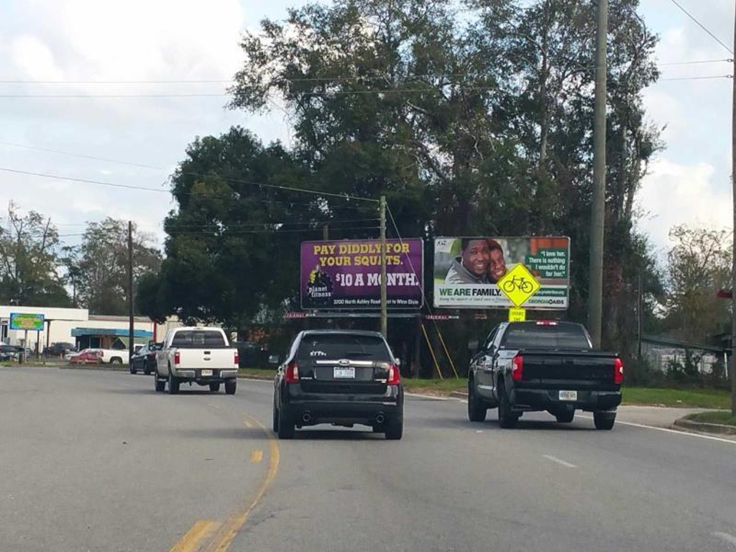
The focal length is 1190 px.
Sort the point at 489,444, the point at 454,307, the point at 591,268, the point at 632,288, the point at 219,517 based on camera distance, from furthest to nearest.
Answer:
the point at 632,288, the point at 454,307, the point at 591,268, the point at 489,444, the point at 219,517

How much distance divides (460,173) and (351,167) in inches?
202

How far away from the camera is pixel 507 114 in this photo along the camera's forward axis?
190 ft

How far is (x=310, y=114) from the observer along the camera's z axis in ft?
194

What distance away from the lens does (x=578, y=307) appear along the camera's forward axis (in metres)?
54.8

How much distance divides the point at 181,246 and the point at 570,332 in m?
41.4

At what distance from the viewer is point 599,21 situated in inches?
1307

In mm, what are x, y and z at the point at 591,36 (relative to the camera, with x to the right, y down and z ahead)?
(10293, -11056, 54812)

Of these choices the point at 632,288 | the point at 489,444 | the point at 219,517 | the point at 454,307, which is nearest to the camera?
the point at 219,517

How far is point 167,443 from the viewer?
719 inches

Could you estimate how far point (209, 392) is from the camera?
119 feet

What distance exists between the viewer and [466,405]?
106 ft

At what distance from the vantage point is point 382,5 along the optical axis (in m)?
57.8

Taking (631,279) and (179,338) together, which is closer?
(179,338)

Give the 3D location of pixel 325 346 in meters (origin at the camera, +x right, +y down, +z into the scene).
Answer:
(-0.65, 1.10, 18.50)

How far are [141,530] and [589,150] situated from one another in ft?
164

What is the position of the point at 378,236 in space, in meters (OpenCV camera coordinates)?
(0.53, -1.98, 60.09)

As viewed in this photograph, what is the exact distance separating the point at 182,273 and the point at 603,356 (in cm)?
4360

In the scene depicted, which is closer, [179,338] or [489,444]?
[489,444]

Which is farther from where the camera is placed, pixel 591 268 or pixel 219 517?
pixel 591 268

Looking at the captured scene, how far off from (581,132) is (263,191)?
1689 cm

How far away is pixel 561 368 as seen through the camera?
69.3 feet

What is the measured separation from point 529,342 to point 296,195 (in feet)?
129
